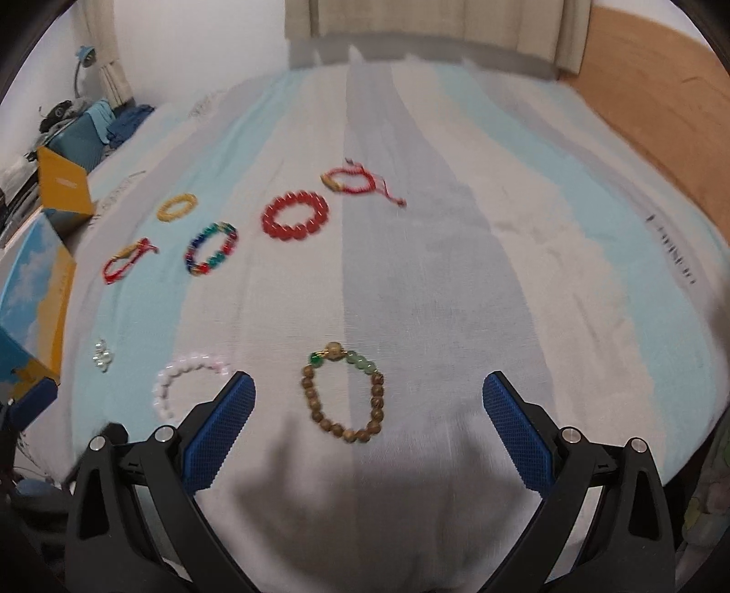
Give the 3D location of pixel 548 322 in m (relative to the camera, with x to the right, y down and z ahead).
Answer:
(0.145, 0.021, 0.200)

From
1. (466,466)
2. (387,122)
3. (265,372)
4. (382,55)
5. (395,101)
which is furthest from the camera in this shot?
(382,55)

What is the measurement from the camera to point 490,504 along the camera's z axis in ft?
0.414

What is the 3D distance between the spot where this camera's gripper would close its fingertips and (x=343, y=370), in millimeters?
59

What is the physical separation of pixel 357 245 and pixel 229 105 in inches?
32.81

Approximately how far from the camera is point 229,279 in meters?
0.228

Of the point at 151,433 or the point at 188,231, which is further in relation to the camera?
the point at 188,231

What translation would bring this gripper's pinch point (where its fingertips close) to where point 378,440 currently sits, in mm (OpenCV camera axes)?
(2, 51, 26)

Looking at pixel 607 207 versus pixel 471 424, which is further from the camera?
pixel 607 207

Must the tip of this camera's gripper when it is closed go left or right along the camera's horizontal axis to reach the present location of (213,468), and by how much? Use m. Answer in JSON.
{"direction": "left", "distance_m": 0.051}

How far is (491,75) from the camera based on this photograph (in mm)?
764

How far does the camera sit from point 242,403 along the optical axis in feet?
0.318

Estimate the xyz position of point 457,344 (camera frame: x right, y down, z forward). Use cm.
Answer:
(6.0, 3.4, 19.2)

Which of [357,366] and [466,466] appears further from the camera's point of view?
[357,366]

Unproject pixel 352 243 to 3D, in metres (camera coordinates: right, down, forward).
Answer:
(-0.018, -0.048, 0.250)

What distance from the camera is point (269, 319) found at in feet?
0.673

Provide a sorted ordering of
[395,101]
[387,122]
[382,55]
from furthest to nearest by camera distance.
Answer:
1. [382,55]
2. [395,101]
3. [387,122]

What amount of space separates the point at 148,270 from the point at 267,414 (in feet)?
0.729

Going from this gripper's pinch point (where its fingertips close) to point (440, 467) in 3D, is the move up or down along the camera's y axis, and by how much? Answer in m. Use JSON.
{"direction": "down", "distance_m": 0.066}

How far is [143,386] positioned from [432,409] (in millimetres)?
230

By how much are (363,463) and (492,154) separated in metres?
0.447

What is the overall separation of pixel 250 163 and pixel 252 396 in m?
0.396

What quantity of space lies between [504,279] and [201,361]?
0.839 feet

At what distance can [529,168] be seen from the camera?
35.8cm

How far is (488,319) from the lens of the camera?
20.3 cm

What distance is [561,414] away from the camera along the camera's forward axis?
155 millimetres

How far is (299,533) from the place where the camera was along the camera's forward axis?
11.9 centimetres
